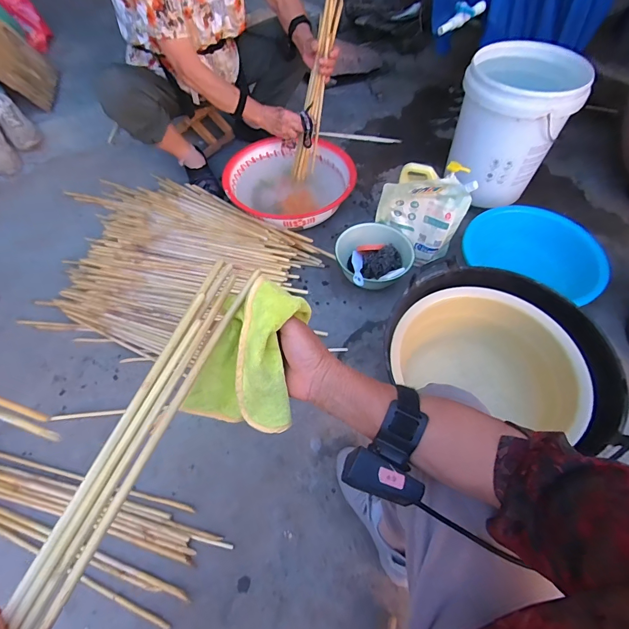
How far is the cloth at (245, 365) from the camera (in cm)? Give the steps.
Edges: (299, 296), (232, 422)
Real span: about 14.7 cm
Span in pixels = sqrt((299 - 232)^2 + (422 - 296)^2) = 143 px
Focal length: about 370 px
Depth = focal length * real span / span in pixels = 370 * 14.7 / 143 = 38.0 cm
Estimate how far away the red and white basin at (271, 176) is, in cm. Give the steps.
Edges: (221, 178), (357, 178)
Real span: about 42.5 cm
Span in pixels = 357 - 221 = 136 px
Depth = focal length * real span / span in pixels = 370 * 42.5 / 136 = 115.6 cm
